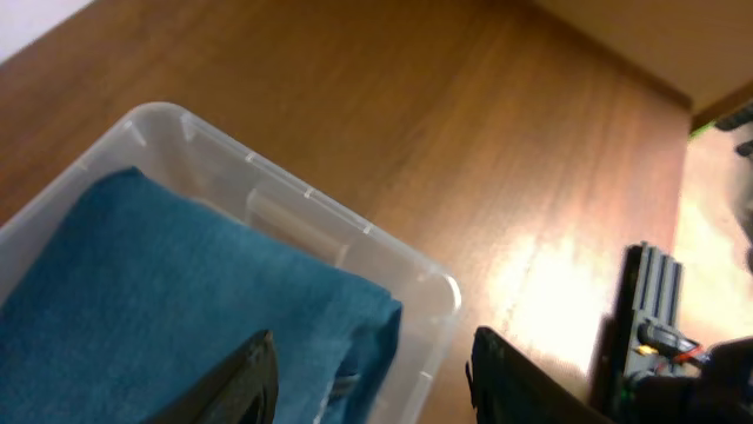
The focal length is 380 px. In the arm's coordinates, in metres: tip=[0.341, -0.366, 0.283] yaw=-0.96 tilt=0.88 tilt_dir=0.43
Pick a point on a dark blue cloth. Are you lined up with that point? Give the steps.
Dark blue cloth: pixel (155, 283)
Going straight down, the gripper lands at: (318, 365)
Offset right in the picture: about -0.107 m
Offset up in the picture: about 0.048 m
Picture right, in the arm's axes = (cos(yaw), sin(yaw)) = (cos(-0.96), sin(-0.96)) = (0.574, -0.819)
Picture up, in the arm's axes = (-sin(yaw), cos(yaw)) = (0.819, 0.574)
Move = offset right * picture right + offset up * picture up = -0.107 * (0.574, -0.819) + 0.048 * (0.819, 0.574) = (-0.022, 0.115) m
Target = tip + move = (0.341, -0.366) + (-0.022, 0.115) = (0.319, -0.251) m
Length of the move = sqrt((-0.022)^2 + 0.115^2) = 0.117 m
Lined up (within 0.02 m)? 0.117 >= 0.02, so no
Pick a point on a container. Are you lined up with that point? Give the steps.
Container: pixel (160, 140)
Going straight down, the gripper lands at: (318, 365)
Offset right in the picture: about -0.131 m
Offset up in the picture: about 0.160 m
Picture right, in the arm's axes = (cos(yaw), sin(yaw)) = (cos(-0.96), sin(-0.96)) = (0.574, -0.819)
Picture up, in the arm's axes = (-sin(yaw), cos(yaw)) = (0.819, 0.574)
Move = offset right * picture right + offset up * picture up = -0.131 * (0.574, -0.819) + 0.160 * (0.819, 0.574) = (0.056, 0.199) m
Target = tip + move = (0.341, -0.366) + (0.056, 0.199) = (0.397, -0.167) m
Length of the move = sqrt(0.056^2 + 0.199^2) = 0.207 m
Lined up (within 0.02 m)? 0.207 >= 0.02, so no
